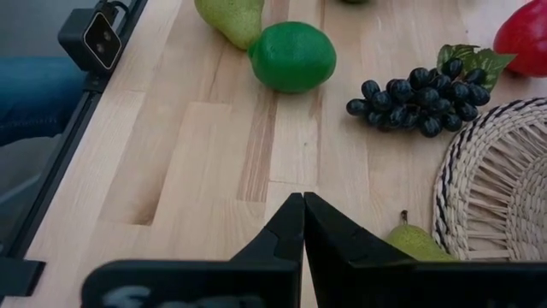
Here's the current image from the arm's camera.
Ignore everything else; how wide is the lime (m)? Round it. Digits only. 0.08
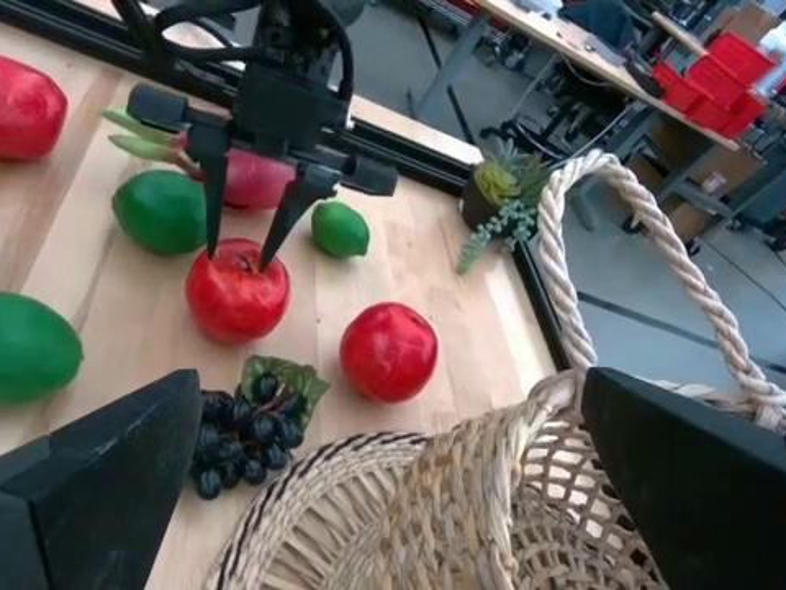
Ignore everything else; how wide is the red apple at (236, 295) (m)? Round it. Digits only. 0.07
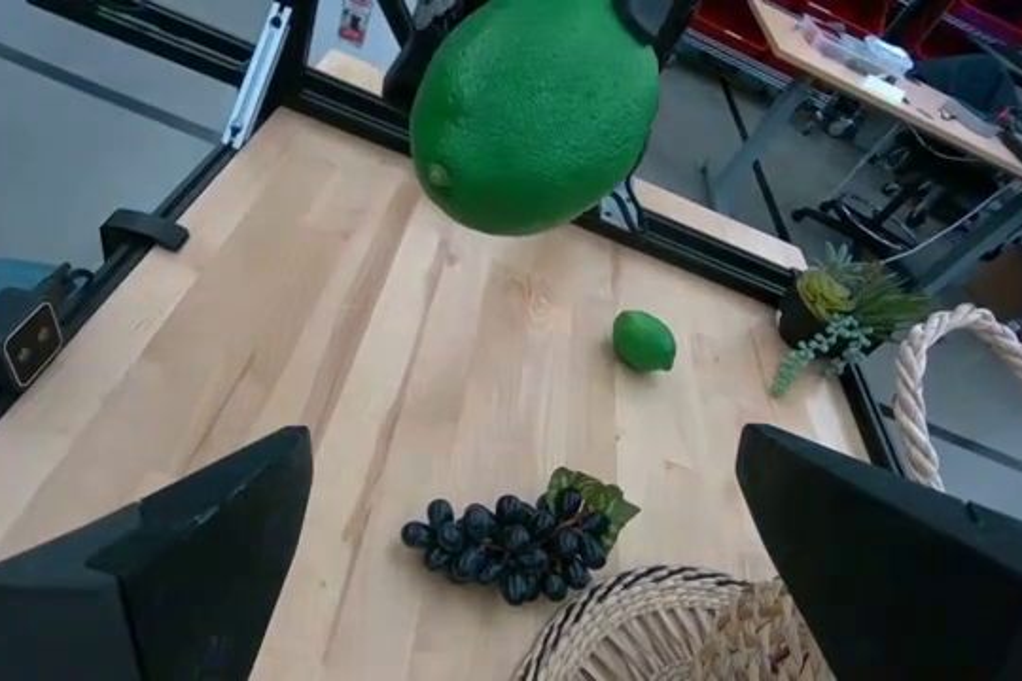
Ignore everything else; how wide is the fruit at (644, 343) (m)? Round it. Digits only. 0.06
